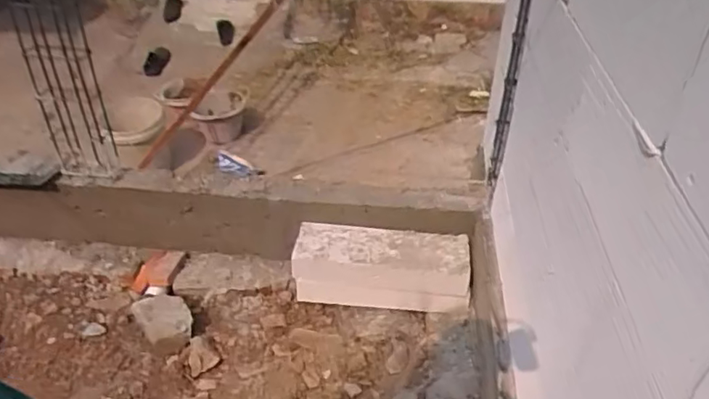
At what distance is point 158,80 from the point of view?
8.089 feet

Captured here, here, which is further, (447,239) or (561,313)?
(447,239)

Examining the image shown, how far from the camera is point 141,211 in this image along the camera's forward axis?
6.005ft

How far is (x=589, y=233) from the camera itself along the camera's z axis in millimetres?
1040

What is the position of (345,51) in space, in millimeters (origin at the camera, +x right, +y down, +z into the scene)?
(-42, -715, 2794)

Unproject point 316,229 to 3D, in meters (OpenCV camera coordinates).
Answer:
(-0.122, 0.096, 1.841)

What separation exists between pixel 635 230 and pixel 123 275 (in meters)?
1.530

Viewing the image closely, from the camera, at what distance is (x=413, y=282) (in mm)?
1822

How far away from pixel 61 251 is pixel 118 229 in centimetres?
21.5

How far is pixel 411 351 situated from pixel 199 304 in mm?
689

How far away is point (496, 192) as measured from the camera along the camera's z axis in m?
1.826

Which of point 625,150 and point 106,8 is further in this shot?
point 106,8

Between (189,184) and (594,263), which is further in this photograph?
(189,184)

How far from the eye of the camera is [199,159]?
236.1 centimetres

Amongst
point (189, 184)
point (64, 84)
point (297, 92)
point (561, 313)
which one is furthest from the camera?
point (297, 92)

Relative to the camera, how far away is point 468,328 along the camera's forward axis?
1855 mm

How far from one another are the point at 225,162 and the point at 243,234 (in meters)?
0.476

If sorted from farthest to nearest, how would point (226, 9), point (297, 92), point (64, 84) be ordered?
point (297, 92) → point (226, 9) → point (64, 84)

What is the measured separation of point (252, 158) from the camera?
2.200 metres

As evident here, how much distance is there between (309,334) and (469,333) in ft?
1.672

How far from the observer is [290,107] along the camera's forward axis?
255.6 cm

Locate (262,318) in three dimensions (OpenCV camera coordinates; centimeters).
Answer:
(-29.4, 38.0, 184.6)

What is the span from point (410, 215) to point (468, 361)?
0.484 m
